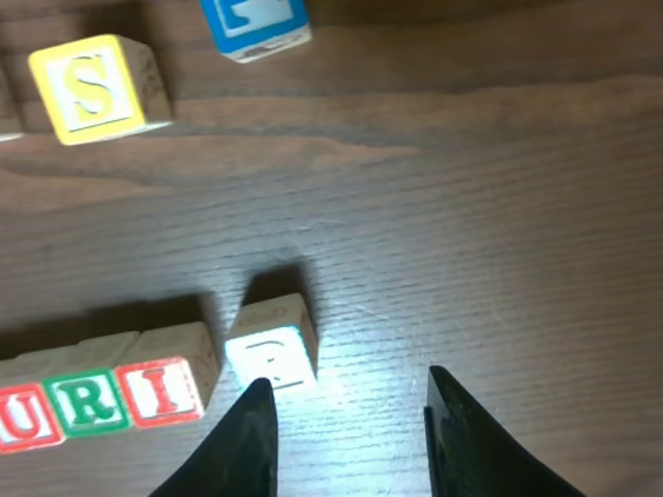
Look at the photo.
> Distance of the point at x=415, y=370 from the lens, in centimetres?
21.1 centimetres
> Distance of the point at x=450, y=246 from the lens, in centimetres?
19.3 centimetres
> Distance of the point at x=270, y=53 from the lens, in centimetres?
16.5 centimetres
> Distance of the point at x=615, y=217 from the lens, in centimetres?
18.9 centimetres
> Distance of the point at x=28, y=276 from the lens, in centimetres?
19.8 centimetres
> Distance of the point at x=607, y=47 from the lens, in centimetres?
17.0 centimetres
